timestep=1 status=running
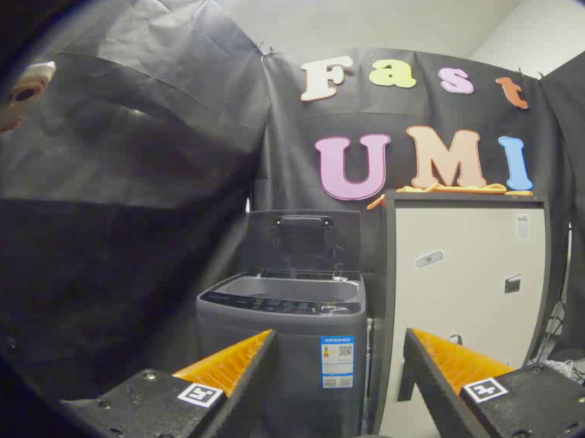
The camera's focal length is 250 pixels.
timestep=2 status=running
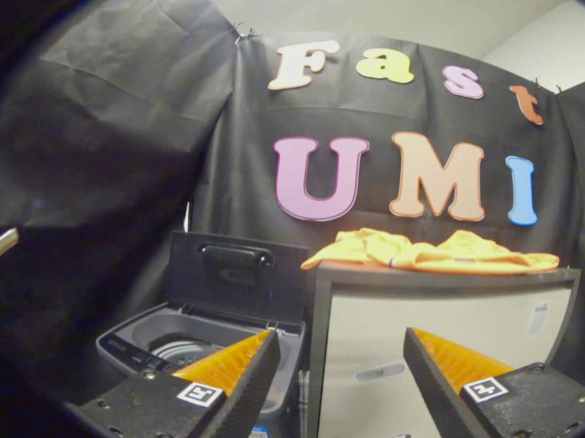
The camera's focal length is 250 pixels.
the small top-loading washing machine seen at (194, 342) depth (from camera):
52.7 centimeters
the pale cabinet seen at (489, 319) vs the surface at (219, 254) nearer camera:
The pale cabinet seen at (489, 319)
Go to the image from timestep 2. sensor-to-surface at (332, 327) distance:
23.0 centimeters
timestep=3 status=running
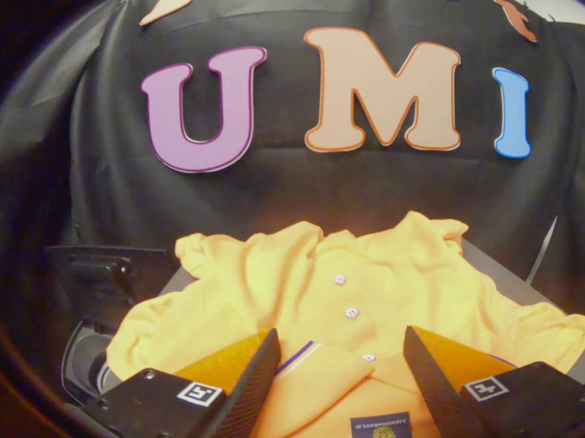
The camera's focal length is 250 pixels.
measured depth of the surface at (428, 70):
37.9 centimeters
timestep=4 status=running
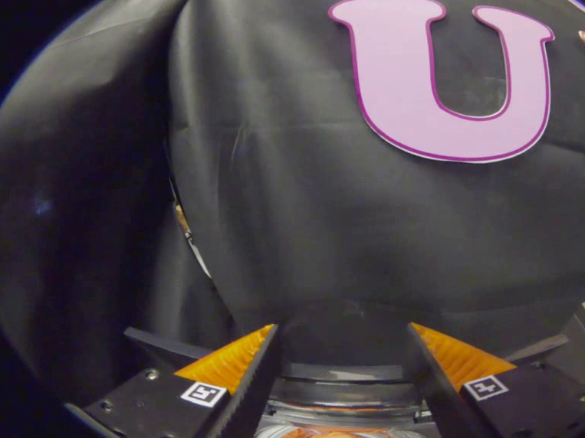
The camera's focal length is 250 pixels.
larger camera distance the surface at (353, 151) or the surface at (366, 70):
The surface at (353, 151)
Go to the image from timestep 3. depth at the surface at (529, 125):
40.4 centimeters
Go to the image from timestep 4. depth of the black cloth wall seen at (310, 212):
36.5 centimeters
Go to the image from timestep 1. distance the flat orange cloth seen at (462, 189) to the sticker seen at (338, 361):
46.0 centimeters
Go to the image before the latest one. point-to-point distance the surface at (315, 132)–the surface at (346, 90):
11.7 centimeters
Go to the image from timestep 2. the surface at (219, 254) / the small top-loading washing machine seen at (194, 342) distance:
27.1 centimeters
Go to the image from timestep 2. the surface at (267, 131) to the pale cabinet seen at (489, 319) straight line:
87.0 centimeters
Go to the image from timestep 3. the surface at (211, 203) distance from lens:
58.1 centimeters
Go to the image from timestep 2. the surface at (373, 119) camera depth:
77.1 centimeters
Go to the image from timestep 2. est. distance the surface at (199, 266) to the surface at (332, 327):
44.5 centimeters
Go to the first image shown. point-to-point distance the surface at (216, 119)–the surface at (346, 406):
100.6 centimeters
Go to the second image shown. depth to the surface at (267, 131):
84.4 centimeters
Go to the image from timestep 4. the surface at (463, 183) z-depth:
27.3 centimeters
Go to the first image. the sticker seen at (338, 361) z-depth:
42.0 centimeters
